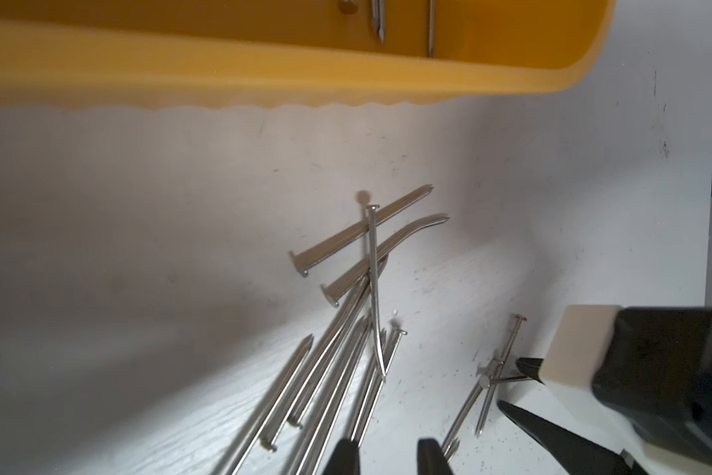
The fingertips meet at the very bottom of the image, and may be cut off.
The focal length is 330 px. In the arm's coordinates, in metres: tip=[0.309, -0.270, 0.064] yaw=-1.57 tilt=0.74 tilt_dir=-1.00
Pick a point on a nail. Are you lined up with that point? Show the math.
Nail: at (336, 289)
Where the gripper would land if lowered straight down: (317, 388)
Error right in the picture ≈ 0.009 m
Error up in the picture ≈ 0.037 m
Picture right, in the arm's axes = (cos(yaw), sin(yaw)) = (cos(-1.57), sin(-1.57)) = (0.001, -1.000)
Picture up, in the arm's axes = (-sin(yaw), cos(yaw)) = (1.000, 0.001)
Move = error right × picture right + error up × picture up = 0.009 × (0.001, -1.000) + 0.037 × (1.000, 0.001) = (0.037, -0.009) m
Target = tip + move = (0.309, -0.270) + (0.037, -0.009) = (0.346, -0.279) m
Distance to move = √(0.037² + (-0.009)²) = 0.038 m
Lined up (within 0.02 m)? 0.038 ≥ 0.02, so no
